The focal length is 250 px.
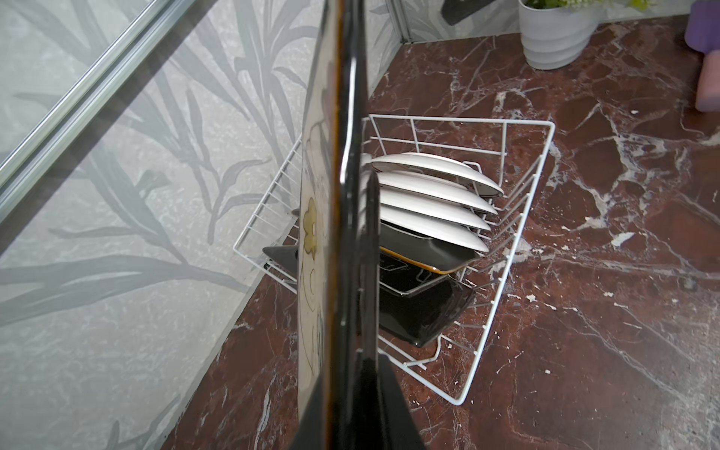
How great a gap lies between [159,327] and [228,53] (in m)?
0.504

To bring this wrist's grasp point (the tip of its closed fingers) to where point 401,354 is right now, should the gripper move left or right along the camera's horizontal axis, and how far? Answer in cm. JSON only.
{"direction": "right", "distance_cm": 6.5}

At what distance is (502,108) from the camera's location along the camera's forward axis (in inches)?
19.49

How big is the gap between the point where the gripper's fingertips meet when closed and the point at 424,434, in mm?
334

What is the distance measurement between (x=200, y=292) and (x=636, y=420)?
68.6 centimetres

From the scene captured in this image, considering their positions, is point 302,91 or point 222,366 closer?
point 222,366

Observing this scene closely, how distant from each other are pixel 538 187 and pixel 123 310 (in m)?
0.728

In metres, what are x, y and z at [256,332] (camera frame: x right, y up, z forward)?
(-0.216, -0.212, 0.531)

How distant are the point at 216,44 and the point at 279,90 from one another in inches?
5.35

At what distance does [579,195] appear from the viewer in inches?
14.70

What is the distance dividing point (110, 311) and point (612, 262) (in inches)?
29.97

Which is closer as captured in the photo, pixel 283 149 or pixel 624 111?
pixel 624 111

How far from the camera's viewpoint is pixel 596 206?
1.176ft

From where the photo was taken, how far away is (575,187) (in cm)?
38.0

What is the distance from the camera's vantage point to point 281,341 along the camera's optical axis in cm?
49.3

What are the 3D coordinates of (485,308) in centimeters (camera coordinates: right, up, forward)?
(18.4, -11.4, 36.7)

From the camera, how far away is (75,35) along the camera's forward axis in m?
0.324

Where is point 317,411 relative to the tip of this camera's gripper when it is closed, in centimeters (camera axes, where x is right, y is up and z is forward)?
(-0.9, 1.0, -3.6)

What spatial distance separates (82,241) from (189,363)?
1.051ft

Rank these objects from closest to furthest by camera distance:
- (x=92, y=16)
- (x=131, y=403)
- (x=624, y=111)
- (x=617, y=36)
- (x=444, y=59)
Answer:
(x=92, y=16)
(x=624, y=111)
(x=617, y=36)
(x=131, y=403)
(x=444, y=59)

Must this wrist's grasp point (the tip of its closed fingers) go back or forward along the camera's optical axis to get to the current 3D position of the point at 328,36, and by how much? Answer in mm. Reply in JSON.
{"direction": "back", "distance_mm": 28}

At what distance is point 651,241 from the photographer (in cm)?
31.7

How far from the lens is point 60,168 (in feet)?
1.130

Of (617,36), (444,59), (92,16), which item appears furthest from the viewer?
(444,59)

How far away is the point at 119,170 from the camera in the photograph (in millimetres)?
390

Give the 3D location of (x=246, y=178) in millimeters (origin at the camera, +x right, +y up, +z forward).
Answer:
(-243, 92, 546)

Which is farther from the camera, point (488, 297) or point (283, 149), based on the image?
point (283, 149)
